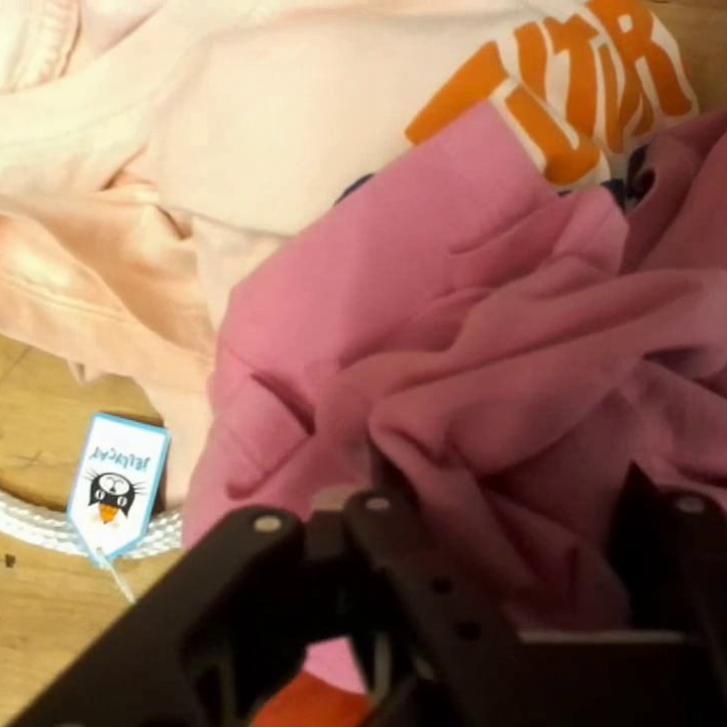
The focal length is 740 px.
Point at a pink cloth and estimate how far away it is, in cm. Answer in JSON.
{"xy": [513, 332], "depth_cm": 13.7}
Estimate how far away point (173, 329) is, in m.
0.241
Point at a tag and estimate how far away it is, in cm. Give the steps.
Position in the image: (115, 485)
Edges: (96, 564), (132, 421)
Size in pixels = √((132 - 96)² + (564 - 421)²) = 147 px
Physical size ≈ 5.5 cm
Distance from the camera = focal length · physical size / size in pixels = 740 · 5.5 / 147 = 27.7 cm
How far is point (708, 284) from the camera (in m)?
0.132
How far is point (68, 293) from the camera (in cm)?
23.0
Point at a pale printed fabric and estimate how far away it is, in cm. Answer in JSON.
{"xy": [273, 120], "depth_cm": 19.2}
